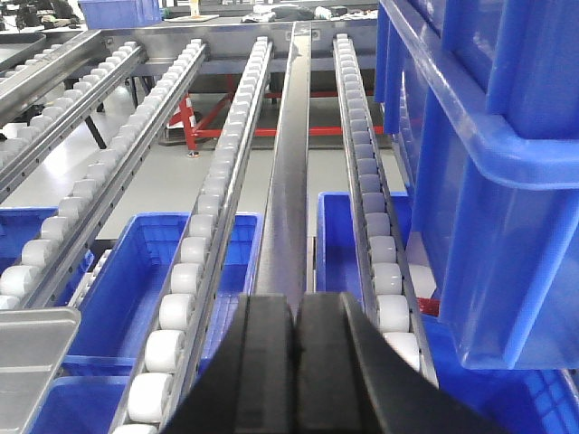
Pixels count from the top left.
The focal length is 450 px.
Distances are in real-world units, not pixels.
**What is the direct line distance between the point at (10, 274) and the point at (116, 293)?**
0.662 meters

**What is the direct line distance between the steel divider bar at (287, 182) and the point at (488, 153)?**
0.326 meters

**What is the direct line distance between the point at (186, 36) and the point at (83, 109)?**
0.394 meters

**What is the direct line distance between the point at (243, 63) and the point at (11, 217)?**
0.748 meters

**What's the camera depth reading for the point at (488, 153)?**
0.194 meters

